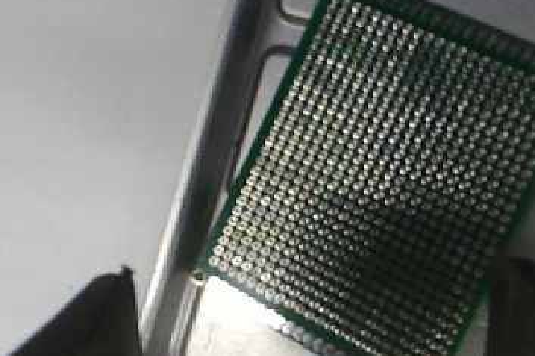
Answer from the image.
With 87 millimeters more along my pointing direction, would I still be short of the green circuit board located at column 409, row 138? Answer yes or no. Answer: No
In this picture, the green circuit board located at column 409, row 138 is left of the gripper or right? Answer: The answer is right.
